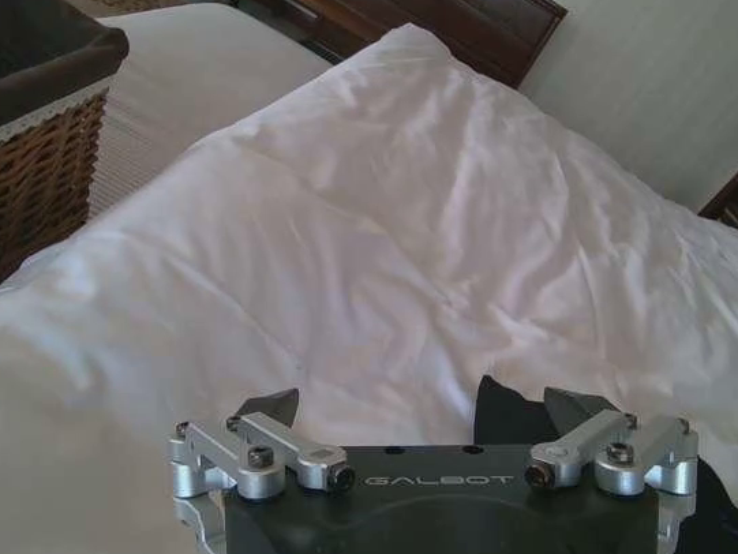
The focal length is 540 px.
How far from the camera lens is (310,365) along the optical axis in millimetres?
360

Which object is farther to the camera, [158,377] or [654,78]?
[654,78]

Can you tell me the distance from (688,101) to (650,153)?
0.365m

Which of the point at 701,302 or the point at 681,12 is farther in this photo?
the point at 681,12

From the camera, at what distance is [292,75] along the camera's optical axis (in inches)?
51.08

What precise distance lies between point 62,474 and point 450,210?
53.7 centimetres

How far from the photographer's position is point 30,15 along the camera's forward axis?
49.3 centimetres

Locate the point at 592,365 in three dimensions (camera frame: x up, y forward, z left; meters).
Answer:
(-0.088, 0.524, -0.223)

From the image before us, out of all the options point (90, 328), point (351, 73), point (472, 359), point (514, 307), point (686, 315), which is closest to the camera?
point (90, 328)

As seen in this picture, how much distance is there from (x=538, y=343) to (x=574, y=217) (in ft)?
1.466

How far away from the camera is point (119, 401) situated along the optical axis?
0.861 ft

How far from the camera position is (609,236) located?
0.919m

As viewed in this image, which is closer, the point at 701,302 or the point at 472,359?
the point at 472,359

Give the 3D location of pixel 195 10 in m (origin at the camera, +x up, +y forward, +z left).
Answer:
(0.660, 1.342, 0.427)

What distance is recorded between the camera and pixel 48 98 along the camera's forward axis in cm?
41.5

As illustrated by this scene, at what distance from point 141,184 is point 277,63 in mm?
729

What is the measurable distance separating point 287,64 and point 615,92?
264.2 centimetres

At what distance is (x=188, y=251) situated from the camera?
1.147ft

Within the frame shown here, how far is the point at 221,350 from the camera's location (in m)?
0.319

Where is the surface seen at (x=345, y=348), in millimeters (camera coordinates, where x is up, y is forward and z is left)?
(-52, 392, 16)

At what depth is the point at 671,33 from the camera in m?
3.031

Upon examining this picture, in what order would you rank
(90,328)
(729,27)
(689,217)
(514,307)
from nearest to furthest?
(90,328) < (514,307) < (689,217) < (729,27)

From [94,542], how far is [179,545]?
0.114 feet
